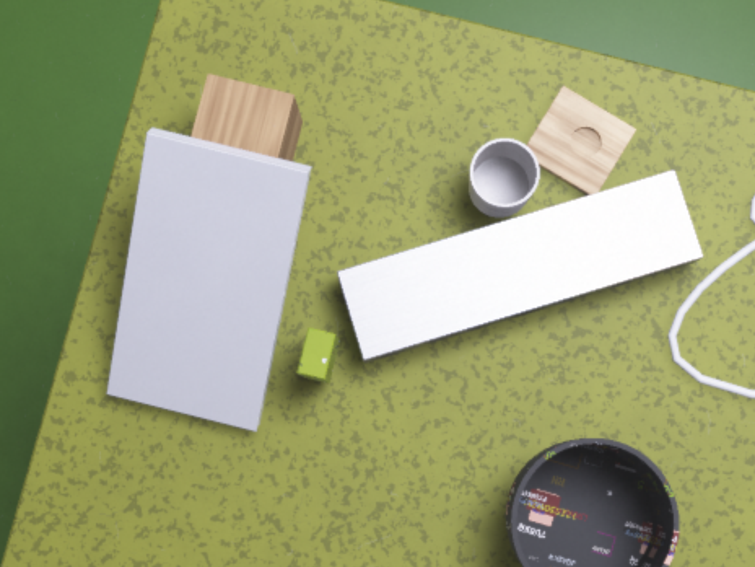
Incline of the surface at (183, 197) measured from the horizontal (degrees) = 29 degrees
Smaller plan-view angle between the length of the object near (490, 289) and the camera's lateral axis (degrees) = 17 degrees
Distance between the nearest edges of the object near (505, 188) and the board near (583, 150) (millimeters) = 5 mm
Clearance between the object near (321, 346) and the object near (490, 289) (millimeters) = 12 mm
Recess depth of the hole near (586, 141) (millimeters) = 7 mm
